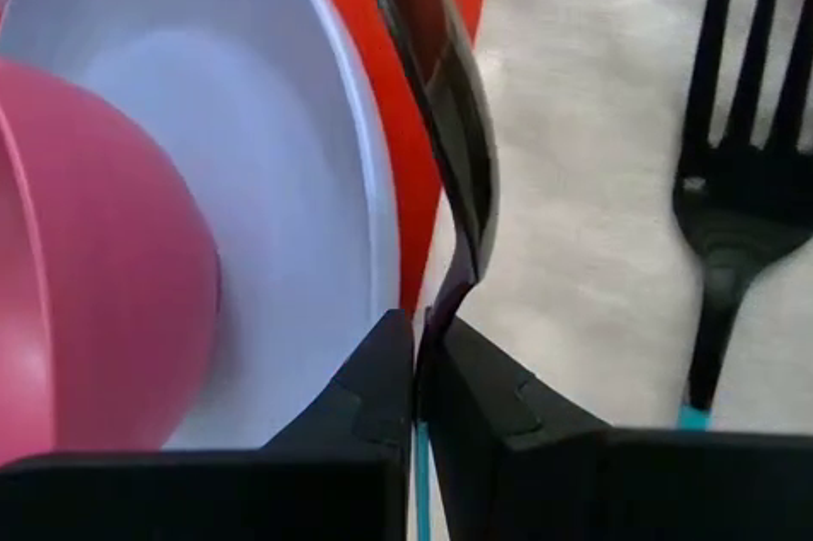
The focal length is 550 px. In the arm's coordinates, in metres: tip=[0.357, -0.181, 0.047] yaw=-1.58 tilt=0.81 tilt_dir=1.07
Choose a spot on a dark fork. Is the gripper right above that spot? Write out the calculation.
Dark fork: pixel (754, 191)
Where the gripper would land: (505, 307)
Gap right in the picture ≈ 0.050 m
Gap up in the picture ≈ 0.027 m
Picture right, in the arm's axes = (cos(yaw), sin(yaw)) = (cos(-1.58), sin(-1.58)) = (-0.009, -1.000)
Picture up, in the arm's axes = (-sin(yaw), cos(yaw)) = (1.000, -0.009)
Move = gap right · picture right + gap up · picture up = 0.050 · (-0.009, -1.000) + 0.027 · (1.000, -0.009) = (0.027, -0.050) m
Target = tip + move = (0.357, -0.181) + (0.027, -0.050) = (0.384, -0.231) m
Length of the move = √(0.027² + (-0.050)²) = 0.057 m
Lined up (within 0.02 m)? 0.057 ≥ 0.02, so no
